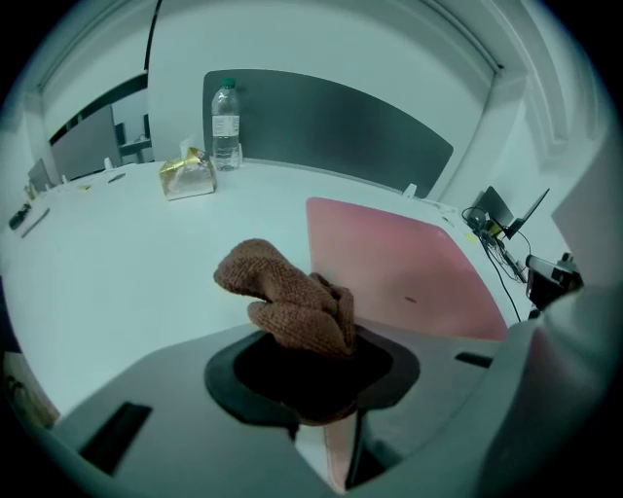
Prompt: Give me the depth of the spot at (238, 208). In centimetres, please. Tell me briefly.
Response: Depth: 22.1 centimeters.

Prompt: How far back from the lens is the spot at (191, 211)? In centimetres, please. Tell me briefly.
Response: Close to 19.4 centimeters.

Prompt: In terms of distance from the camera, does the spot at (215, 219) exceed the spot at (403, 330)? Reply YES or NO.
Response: YES

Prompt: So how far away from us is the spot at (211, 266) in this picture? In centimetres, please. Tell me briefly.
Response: 14.2 centimeters from the camera.

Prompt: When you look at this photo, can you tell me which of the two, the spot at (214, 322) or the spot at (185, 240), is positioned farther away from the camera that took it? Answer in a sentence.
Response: The spot at (185, 240), it's more distant.

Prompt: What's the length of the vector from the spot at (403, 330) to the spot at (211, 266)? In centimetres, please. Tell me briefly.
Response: roughly 22.3 centimeters

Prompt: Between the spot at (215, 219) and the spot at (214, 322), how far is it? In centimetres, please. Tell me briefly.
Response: Roughly 15.0 centimeters.

